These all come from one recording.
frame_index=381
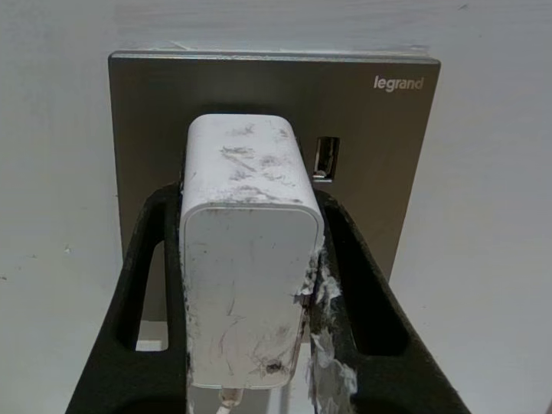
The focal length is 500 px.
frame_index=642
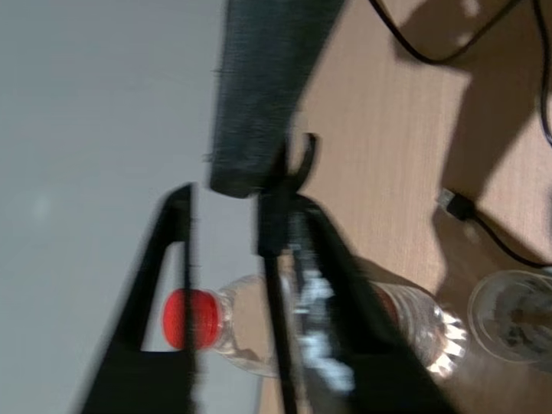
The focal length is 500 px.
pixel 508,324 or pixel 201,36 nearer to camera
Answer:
pixel 508,324
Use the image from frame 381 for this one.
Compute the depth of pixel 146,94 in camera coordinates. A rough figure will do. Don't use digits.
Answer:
one hundred thirty-seven millimetres
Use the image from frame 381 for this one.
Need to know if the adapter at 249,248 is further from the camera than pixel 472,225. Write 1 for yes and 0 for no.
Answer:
0
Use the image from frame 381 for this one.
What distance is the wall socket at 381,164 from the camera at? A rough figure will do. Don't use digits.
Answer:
one hundred fifty-seven millimetres
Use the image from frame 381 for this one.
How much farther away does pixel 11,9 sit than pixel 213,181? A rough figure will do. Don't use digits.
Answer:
twenty-eight millimetres
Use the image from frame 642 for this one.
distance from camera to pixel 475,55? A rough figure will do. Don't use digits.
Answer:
four hundred forty-two millimetres
